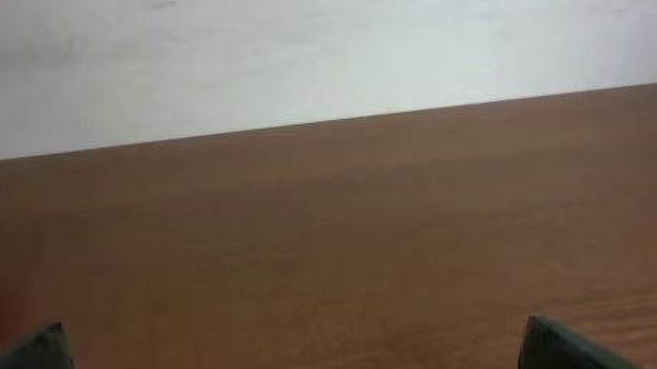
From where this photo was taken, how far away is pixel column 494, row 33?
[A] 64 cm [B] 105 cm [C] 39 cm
[A] 64 cm
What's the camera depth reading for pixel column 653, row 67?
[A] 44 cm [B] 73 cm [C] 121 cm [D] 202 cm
[B] 73 cm
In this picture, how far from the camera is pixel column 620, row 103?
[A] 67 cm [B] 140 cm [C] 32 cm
[A] 67 cm
